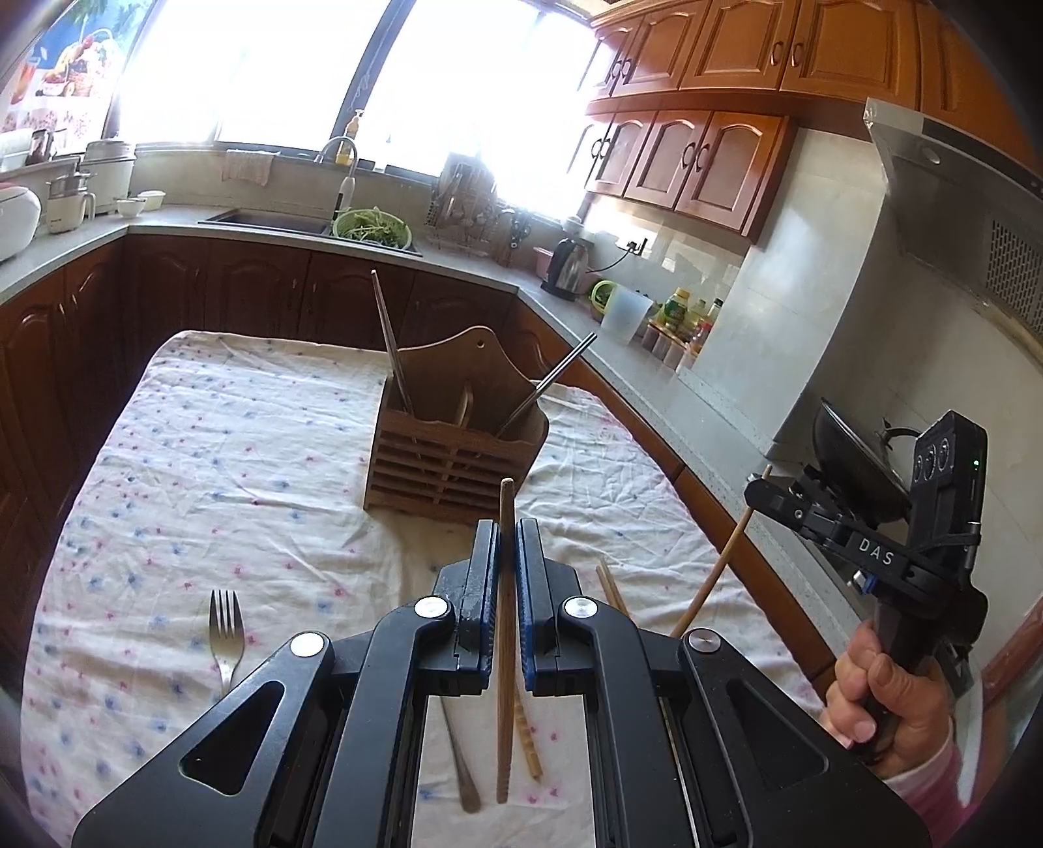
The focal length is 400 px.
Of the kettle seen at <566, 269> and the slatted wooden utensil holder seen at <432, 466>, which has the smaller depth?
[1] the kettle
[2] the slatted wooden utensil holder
2
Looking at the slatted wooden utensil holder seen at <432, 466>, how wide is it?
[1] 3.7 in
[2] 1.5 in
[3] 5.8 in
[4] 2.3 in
3
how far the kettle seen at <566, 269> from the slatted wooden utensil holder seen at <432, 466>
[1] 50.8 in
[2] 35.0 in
1
